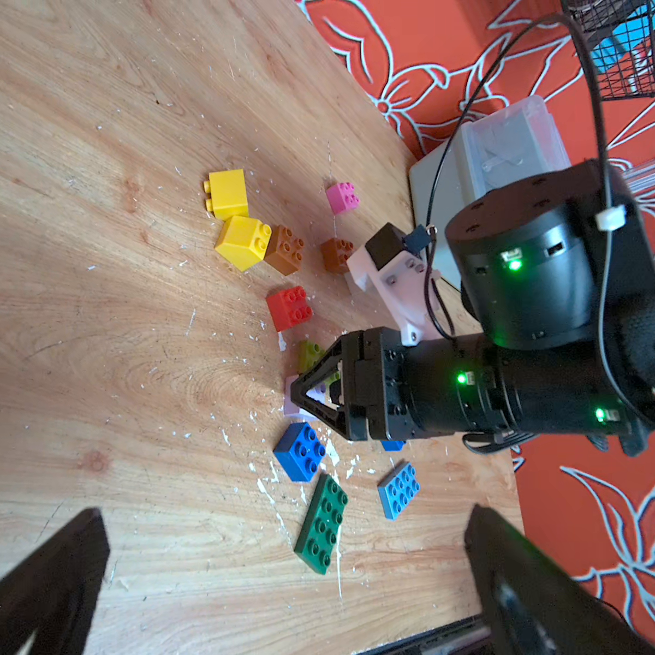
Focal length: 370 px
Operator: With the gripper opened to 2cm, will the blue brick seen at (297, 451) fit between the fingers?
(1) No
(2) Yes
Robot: 1
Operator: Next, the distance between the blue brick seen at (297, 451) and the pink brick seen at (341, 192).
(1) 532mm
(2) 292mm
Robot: 2
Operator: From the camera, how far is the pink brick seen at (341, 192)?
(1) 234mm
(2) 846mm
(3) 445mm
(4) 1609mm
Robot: 3
